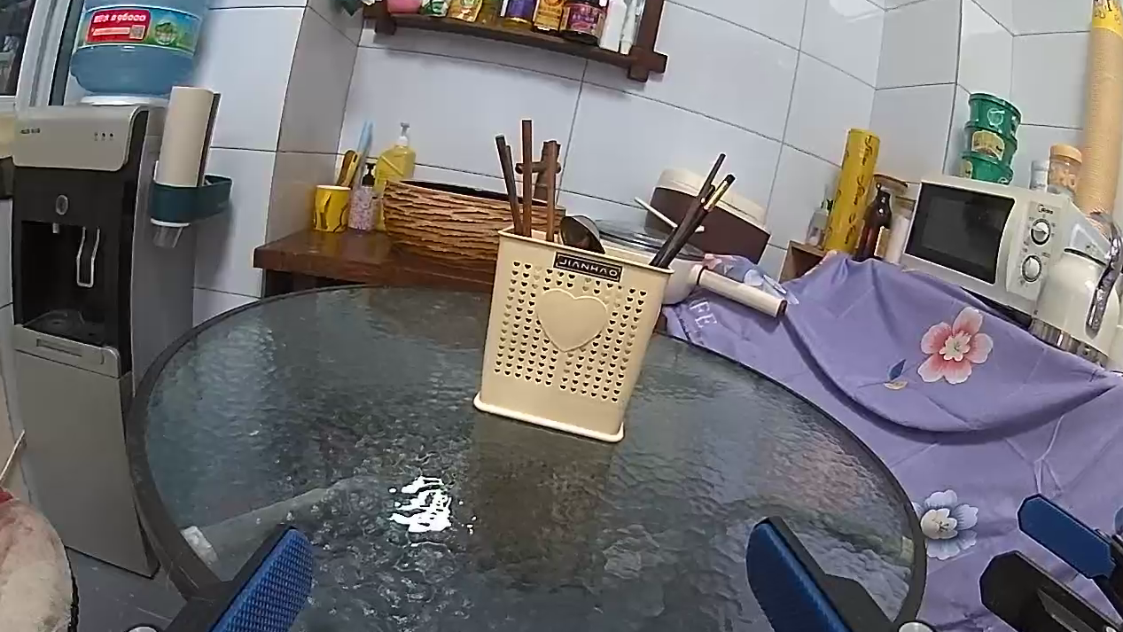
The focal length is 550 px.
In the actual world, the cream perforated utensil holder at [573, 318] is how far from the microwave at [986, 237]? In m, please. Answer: 0.993m
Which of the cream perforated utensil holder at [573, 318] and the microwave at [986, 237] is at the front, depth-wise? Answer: the cream perforated utensil holder
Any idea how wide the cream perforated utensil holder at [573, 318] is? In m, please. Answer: 0.131m
